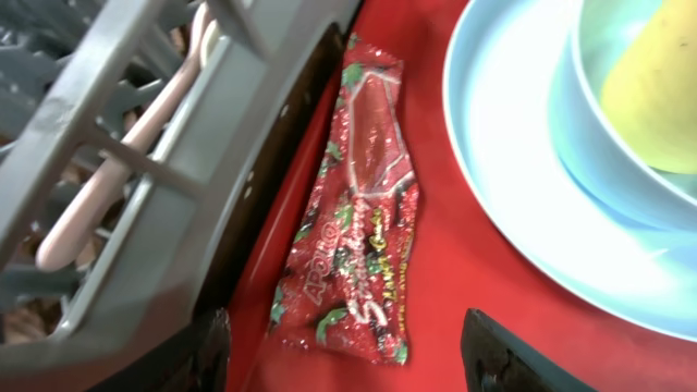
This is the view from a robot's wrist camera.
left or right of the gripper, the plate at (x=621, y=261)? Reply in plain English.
It's right for the plate.

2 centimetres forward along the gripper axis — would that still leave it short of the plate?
yes

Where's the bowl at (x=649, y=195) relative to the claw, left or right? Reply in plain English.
right

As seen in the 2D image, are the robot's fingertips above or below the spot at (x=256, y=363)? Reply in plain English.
In the 2D image, the robot's fingertips are above the spot at (x=256, y=363).

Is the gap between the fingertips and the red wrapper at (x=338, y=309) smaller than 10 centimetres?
yes

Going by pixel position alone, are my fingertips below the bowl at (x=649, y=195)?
Yes.

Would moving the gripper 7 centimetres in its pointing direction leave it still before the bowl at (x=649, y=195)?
no

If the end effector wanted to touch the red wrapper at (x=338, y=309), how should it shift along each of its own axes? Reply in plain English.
Move the gripper 0.3 centimetres to the left, 3.0 centimetres down and 3.8 centimetres forward.

